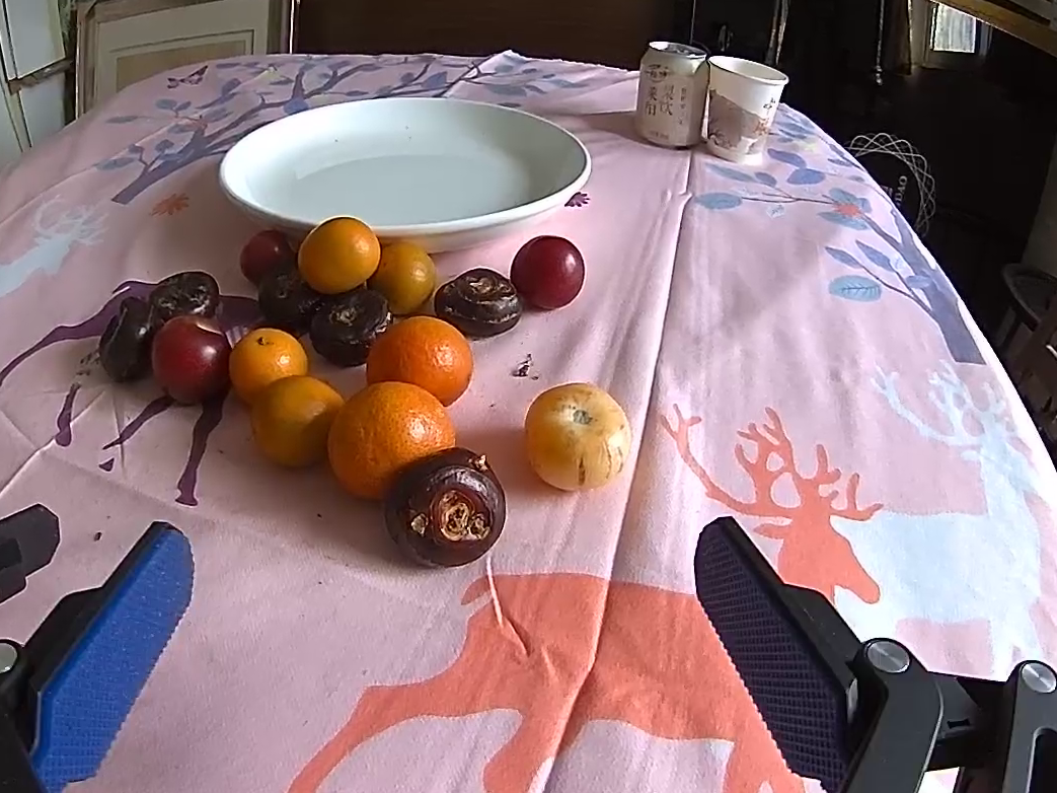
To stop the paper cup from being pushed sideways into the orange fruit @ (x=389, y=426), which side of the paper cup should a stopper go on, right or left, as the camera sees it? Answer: left
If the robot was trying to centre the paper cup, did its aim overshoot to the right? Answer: no
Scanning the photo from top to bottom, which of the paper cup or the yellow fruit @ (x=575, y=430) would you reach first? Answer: the paper cup
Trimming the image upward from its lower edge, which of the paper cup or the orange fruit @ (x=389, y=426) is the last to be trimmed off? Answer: the paper cup
